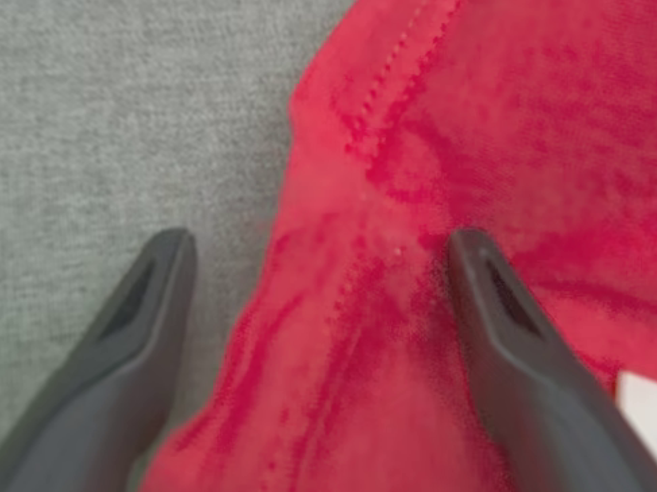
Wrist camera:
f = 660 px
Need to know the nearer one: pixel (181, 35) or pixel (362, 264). pixel (362, 264)
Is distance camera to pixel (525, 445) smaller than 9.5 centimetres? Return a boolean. true
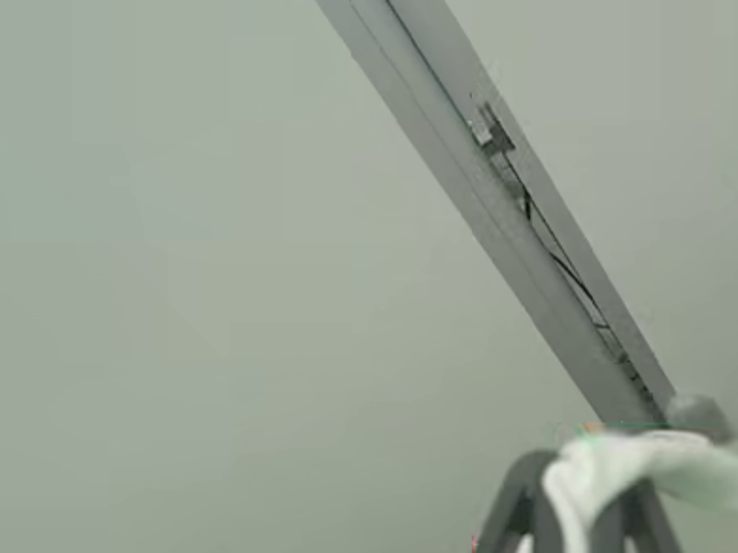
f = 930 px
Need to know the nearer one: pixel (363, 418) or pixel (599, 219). pixel (599, 219)
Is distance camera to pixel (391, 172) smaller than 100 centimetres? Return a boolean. true
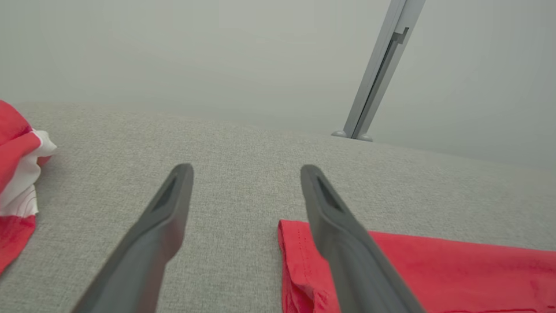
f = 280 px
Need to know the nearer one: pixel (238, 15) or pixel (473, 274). pixel (473, 274)
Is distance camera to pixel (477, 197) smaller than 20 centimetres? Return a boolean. false
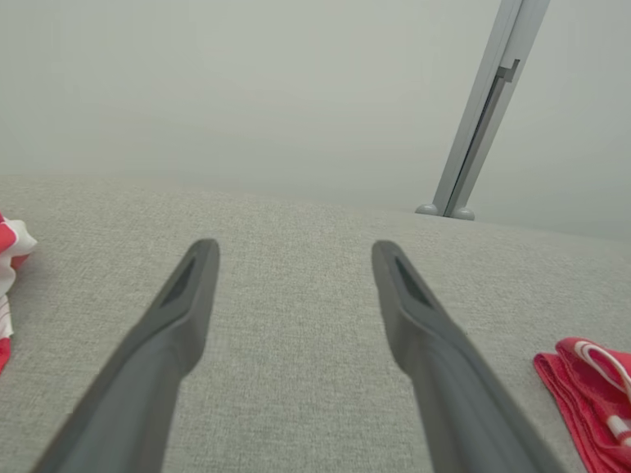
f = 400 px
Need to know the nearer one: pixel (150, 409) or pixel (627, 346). pixel (150, 409)
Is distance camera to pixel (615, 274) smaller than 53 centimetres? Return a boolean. true
